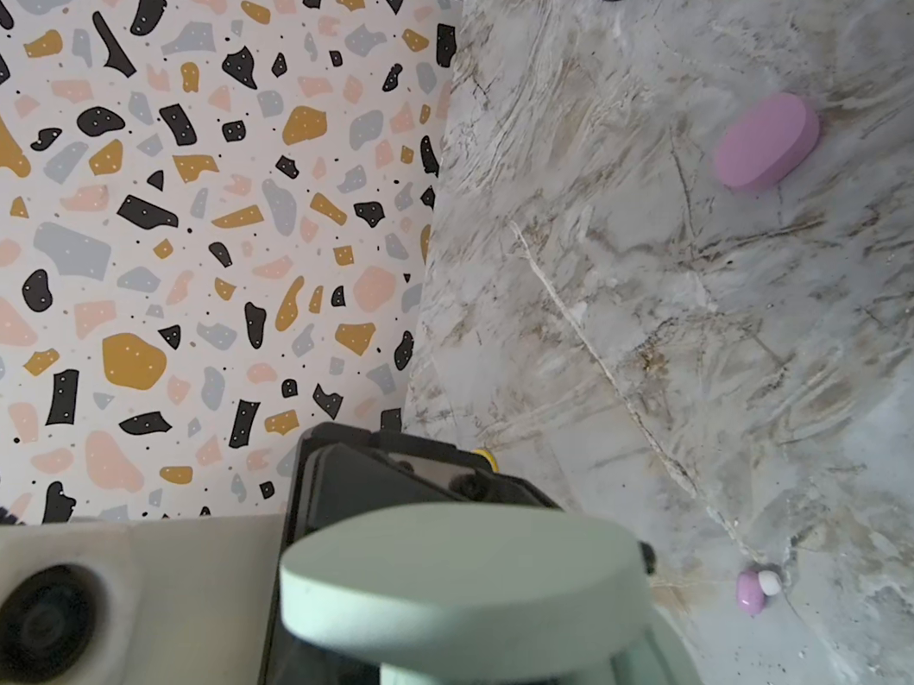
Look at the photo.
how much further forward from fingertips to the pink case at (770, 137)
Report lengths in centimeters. roughly 29.9 cm
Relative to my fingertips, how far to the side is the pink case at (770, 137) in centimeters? right by 21.7 cm
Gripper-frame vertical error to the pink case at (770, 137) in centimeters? up by 1.7 cm
